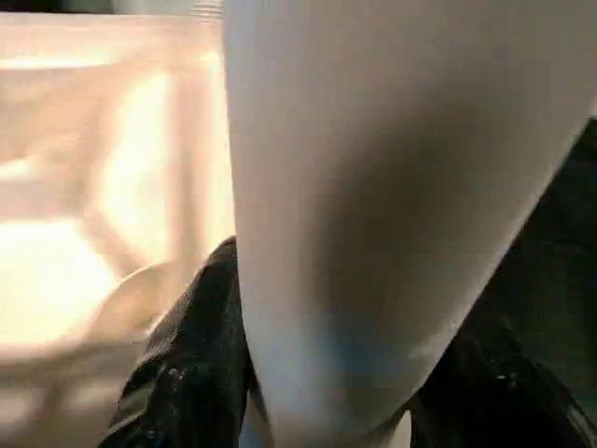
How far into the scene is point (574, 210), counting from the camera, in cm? 25.7
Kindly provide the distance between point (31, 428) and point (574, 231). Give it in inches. 12.2
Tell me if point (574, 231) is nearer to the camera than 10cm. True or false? False.
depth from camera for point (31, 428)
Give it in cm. 14.6
